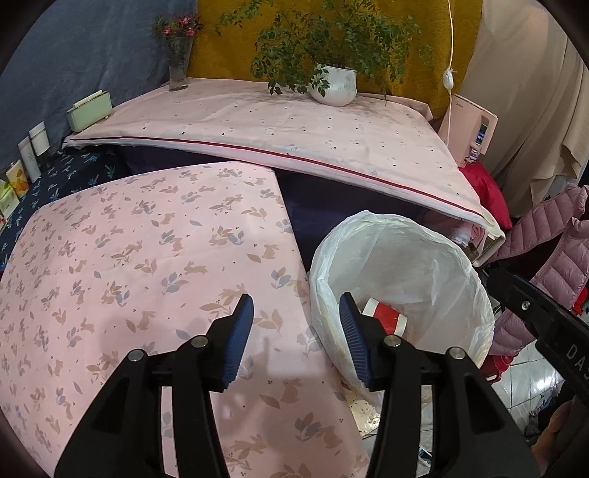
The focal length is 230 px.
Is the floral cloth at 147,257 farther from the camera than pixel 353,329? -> yep
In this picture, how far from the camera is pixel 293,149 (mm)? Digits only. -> 380
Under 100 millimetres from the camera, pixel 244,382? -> nope
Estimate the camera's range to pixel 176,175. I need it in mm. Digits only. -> 364
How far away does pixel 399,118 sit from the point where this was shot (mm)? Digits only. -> 662
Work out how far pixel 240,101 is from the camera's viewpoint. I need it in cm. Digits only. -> 59.6
